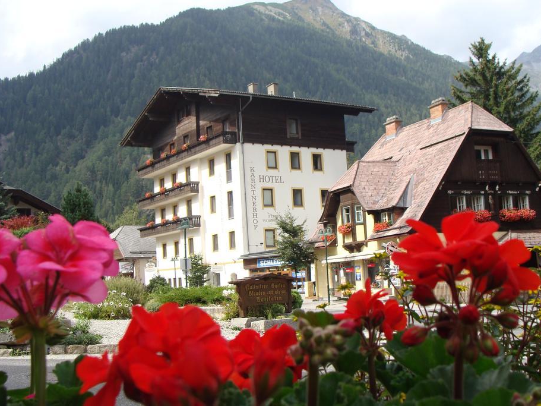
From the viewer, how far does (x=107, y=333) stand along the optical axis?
1600 cm

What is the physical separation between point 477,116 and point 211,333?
35849 mm

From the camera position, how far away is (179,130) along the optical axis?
4782cm

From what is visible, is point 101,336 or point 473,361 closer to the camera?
point 473,361

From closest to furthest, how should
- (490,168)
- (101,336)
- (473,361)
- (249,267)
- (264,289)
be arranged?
1. (473,361)
2. (101,336)
3. (264,289)
4. (490,168)
5. (249,267)

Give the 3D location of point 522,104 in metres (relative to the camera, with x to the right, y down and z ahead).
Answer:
(16.94, -6.59, 43.60)

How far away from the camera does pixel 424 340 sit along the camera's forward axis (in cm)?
113

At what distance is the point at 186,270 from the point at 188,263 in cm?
40

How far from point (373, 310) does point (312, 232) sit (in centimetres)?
4225

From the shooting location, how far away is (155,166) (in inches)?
1990

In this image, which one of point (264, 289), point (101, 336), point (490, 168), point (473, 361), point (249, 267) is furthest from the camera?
point (249, 267)

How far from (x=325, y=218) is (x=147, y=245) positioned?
87.6ft

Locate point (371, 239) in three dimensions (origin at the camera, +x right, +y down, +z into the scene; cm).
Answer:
(525, 188, 3385)

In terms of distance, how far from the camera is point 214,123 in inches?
1744

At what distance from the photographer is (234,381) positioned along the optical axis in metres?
1.17

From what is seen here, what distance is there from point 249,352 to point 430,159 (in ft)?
113

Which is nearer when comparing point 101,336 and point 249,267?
point 101,336

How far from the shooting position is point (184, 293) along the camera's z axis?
22.3m

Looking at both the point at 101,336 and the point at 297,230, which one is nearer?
the point at 101,336

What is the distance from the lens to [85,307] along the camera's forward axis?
2152 centimetres

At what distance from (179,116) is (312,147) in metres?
10.6

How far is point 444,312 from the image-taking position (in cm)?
102

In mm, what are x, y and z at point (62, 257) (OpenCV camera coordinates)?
(-359, 93, 1130)
